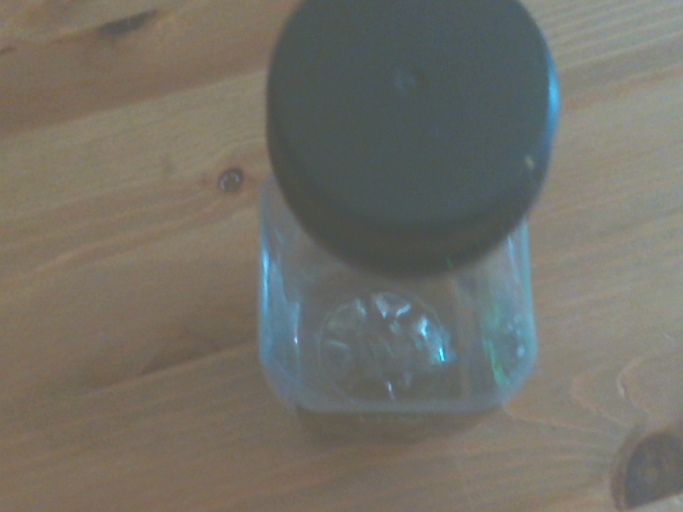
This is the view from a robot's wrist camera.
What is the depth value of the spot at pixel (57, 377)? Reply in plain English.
Relative to the camera, the spot at pixel (57, 377) sits at a depth of 29.8 cm.
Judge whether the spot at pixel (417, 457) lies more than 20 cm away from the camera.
Yes
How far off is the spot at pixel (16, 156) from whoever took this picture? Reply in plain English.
From the lens, the spot at pixel (16, 156) is about 32.4 cm away.
